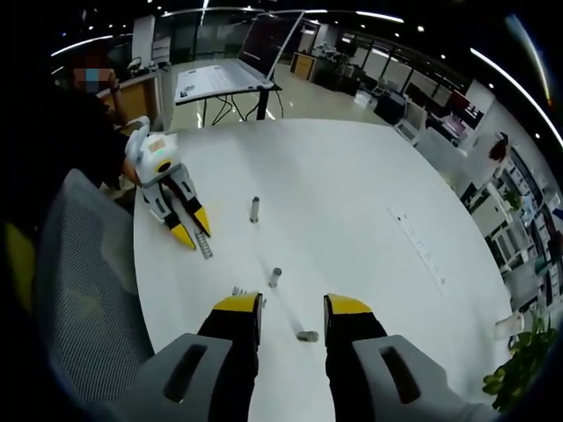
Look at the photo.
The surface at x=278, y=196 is 0.0 centimeters above the work surface.
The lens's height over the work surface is 28.7 centimeters.
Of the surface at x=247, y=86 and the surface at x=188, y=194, the surface at x=247, y=86 is higher.
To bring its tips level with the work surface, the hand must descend 15.3 centimeters.
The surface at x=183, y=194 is 5.5 centimeters above the work surface.
